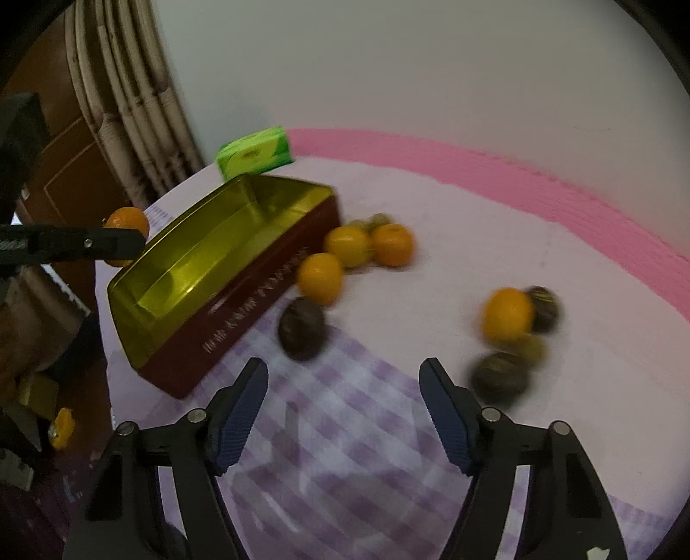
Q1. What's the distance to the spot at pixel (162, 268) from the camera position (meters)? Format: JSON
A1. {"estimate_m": 0.280}

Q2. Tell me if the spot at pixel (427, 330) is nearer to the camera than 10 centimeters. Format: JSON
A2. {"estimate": false}

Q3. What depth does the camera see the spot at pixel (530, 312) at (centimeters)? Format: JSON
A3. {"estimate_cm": 15.3}

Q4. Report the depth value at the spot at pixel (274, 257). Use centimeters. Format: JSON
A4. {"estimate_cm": 21.4}

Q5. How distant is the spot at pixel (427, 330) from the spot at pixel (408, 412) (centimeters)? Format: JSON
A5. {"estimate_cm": 6.6}

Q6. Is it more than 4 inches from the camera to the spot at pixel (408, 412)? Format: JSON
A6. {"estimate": true}

